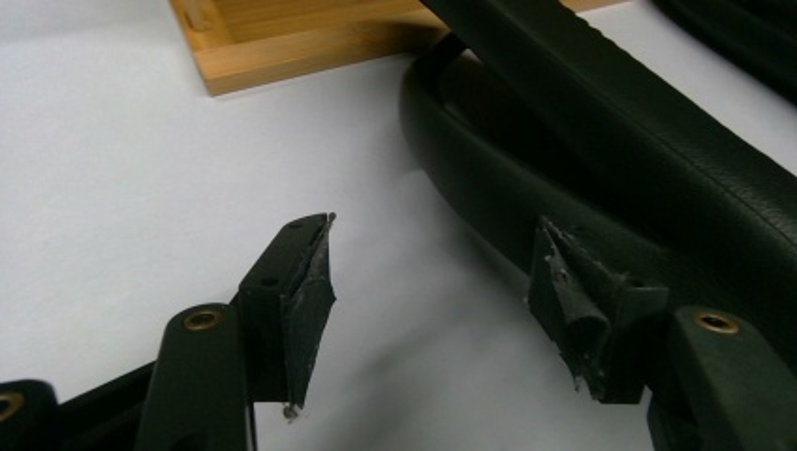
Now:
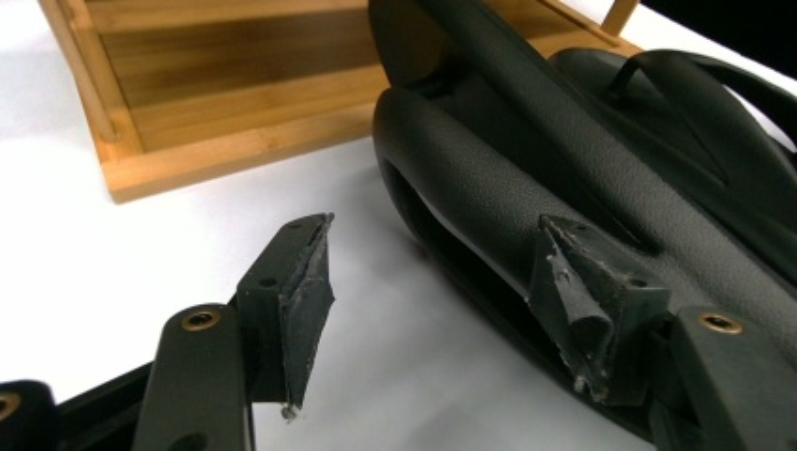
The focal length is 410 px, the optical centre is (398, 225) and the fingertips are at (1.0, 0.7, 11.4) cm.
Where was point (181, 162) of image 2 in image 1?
[274, 54]
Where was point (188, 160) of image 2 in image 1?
[282, 52]
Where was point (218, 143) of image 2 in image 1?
[310, 36]
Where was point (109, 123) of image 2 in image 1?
[198, 10]
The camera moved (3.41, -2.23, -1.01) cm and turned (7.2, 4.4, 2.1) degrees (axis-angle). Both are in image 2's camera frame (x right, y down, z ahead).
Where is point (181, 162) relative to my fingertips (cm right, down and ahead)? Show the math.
Same point in image 1: (274, 54)
Lens distortion: small
Without the rotation = (274, 54) rotated by (-7.2, -4.4, -2.1) degrees = (240, 113)
Disparity in x = 240 − 181 = 59 px
Pixels from centre = 240 − 398 = -158 px
Depth = (focal length × move right − pixels from centre × move ahead) / disparity = (410 × 3.41 − (-158) × (-1.01)) / 59 = (1398.1 − 159.58) / 59 = 1238.52 / 59 = 21.0 cm
Right of the camera = (x − centre x) × depth / focal length = (181 − 398) × 21.0 / 410 = -11.1 cm
Down from the camera = (y − centre y) × depth / focal length = (162 − 225) × 21.0 / 410 = -3.2 cm
From the fingertips = (right, down, depth) − fingertips = (-11.1, -3.2, 21.0) − (1.0, 0.7, 11.4) = (-12.1, -3.9, 9.6) cm
Between the fingers? no
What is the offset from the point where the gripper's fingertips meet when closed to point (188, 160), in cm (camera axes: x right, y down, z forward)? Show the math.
Same point in image 1: (282, 52)
Lens distortion: small
Without the rotation = (282, 52) rotated by (-7.2, -4.4, -2.1) degrees = (248, 111)
Disparity in x = 248 − 188 = 60 px
Pixels from centre = 248 − 398 = -150 px
Depth = (focal length × move right − pixels from centre × move ahead) / disparity = (410 × 3.41 − (-150) × (-1.01)) / 60 = (1398.1 − 151.5) / 60 = 1246.6 / 60 = 20.8 cm
Right of the camera = (x − centre x) × depth / focal length = (188 − 398) × 20.8 / 410 = -10.7 cm
Down from the camera = (y − centre y) × depth / focal length = (160 − 225) × 20.8 / 410 = -3.3 cm
From the fingertips = (right, down, depth) − fingertips = (-10.7, -3.3, 20.8) − (1.0, 0.7, 11.4) = (-11.7, -4.0, 9.4) cm
Between the fingers? no
